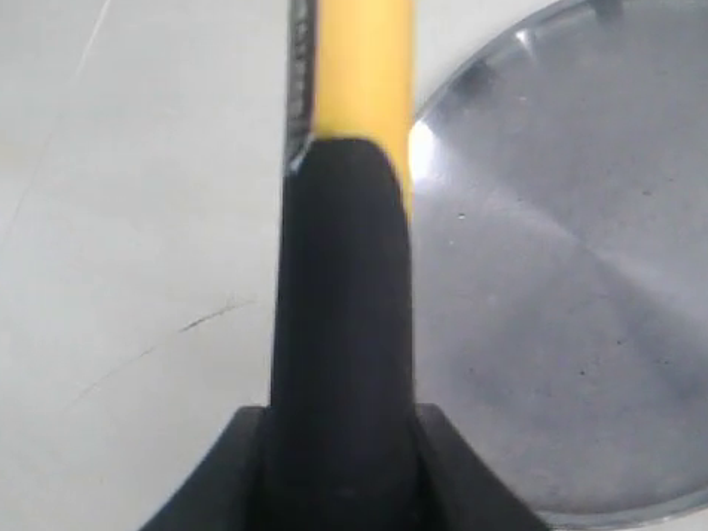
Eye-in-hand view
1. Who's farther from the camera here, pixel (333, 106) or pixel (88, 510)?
Looks like pixel (88, 510).
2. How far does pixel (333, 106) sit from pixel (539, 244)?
~0.205 m
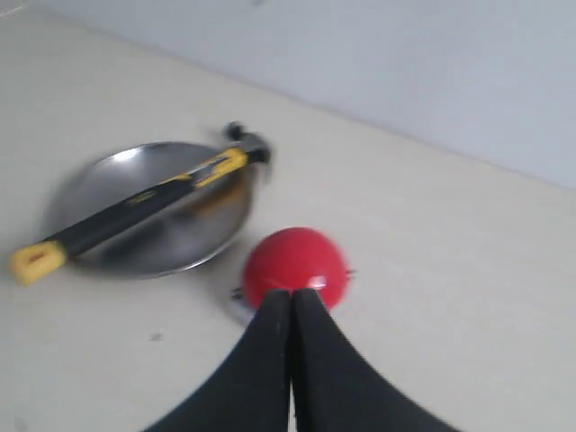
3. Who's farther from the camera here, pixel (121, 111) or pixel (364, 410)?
Looks like pixel (121, 111).
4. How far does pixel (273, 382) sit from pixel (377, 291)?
~0.367 m
